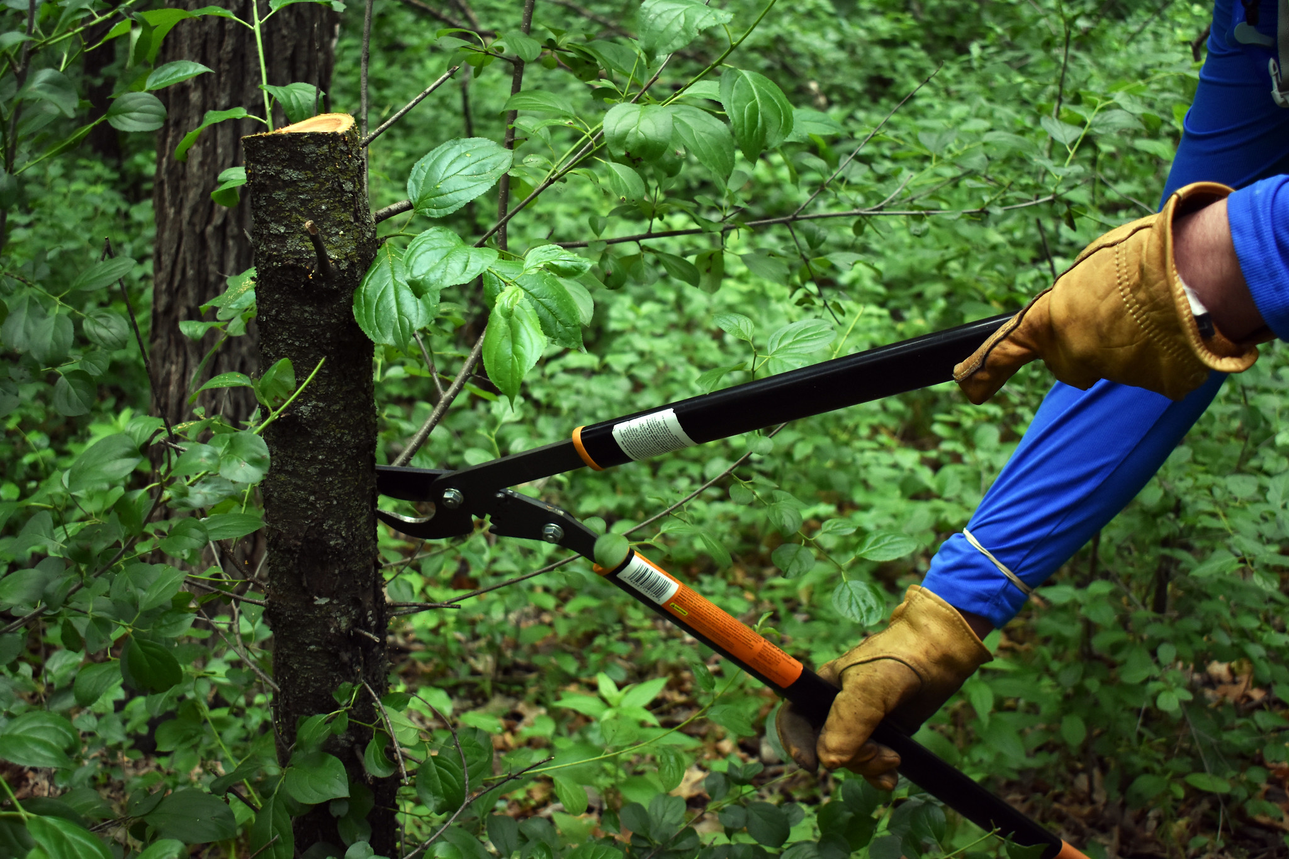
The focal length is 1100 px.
The leather work glove at column 1114, row 318 sits 25.5 inches from the camera.
The 3D distance between the orange warning label at column 717, row 625 and the leather work glove at column 1114, row 318 comes to 13.6 inches.
The scene depth at the thin branch at column 817, row 218 is 36.2 inches.
The scene depth at the orange warning label at column 717, row 625 is 31.7 inches.
Measured from the camera, point column 675, row 8 is 24.0 inches away.
